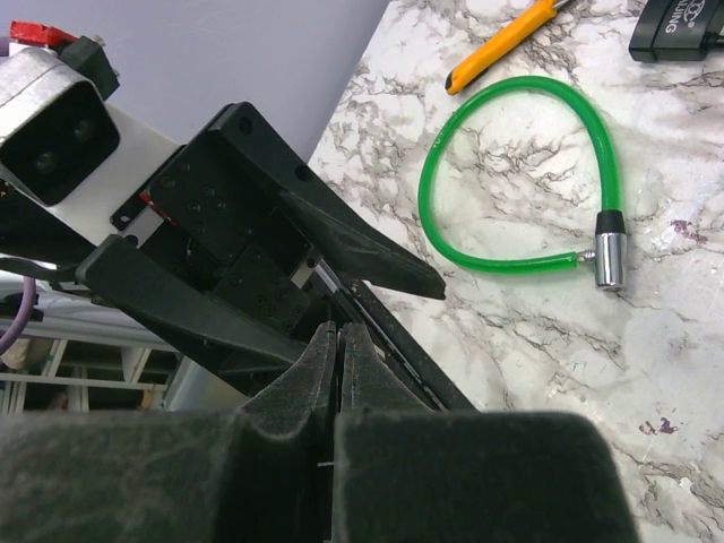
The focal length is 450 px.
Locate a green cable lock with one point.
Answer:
(520, 170)

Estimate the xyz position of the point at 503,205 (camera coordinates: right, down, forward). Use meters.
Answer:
(0.130, -0.065, 0.416)

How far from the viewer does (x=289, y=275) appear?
23.3 centimetres

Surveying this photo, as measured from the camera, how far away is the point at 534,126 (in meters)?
0.410

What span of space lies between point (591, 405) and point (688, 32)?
270 millimetres

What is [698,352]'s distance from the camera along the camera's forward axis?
0.280 m

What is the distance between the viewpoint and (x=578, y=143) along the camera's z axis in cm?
37.3

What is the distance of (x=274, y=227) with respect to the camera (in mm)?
222

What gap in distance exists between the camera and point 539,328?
36.4 cm

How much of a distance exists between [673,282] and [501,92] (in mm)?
248

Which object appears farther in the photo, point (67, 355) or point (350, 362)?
point (67, 355)

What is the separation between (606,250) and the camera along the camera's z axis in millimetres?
317

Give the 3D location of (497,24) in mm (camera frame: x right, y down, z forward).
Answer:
(142, -270, 473)

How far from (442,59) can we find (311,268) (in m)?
0.399

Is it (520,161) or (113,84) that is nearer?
(113,84)

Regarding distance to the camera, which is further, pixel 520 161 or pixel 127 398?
pixel 127 398

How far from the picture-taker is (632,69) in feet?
1.156

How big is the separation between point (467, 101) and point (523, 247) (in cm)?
17.9
